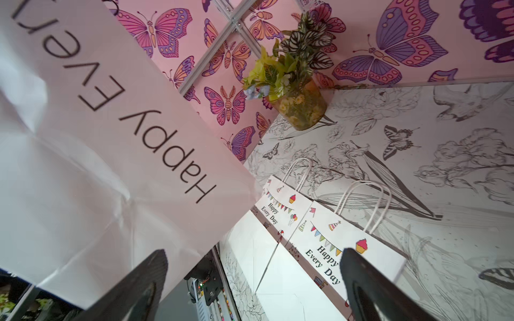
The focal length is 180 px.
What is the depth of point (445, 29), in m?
0.367
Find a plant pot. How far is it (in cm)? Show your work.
Position in the image: (302, 105)
Opposite edges: (291, 90), (312, 126)
Size in the image = √((312 − 291)² + (126 − 90)²) = 42 px
Real size ≈ 14.8 cm
Depth = focal length × real size / size in the image = 180 × 14.8 / 42 = 63.4 cm
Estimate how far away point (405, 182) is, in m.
0.362
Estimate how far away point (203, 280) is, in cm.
60.4
